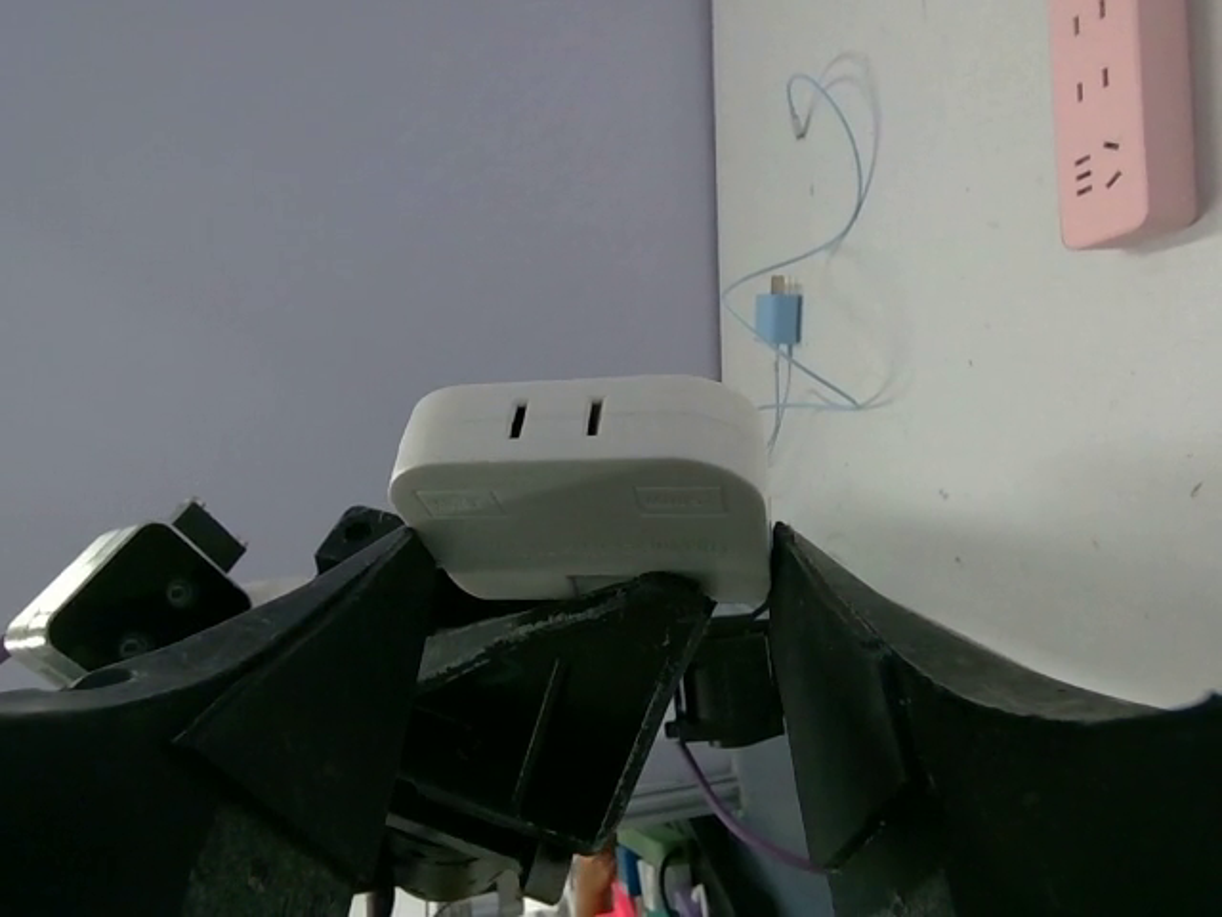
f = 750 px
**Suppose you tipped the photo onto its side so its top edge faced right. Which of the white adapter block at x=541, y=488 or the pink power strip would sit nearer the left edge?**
the white adapter block

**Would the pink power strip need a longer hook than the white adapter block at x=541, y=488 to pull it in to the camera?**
yes

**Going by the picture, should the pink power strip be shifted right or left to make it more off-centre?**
right

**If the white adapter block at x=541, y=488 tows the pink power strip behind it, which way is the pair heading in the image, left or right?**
left

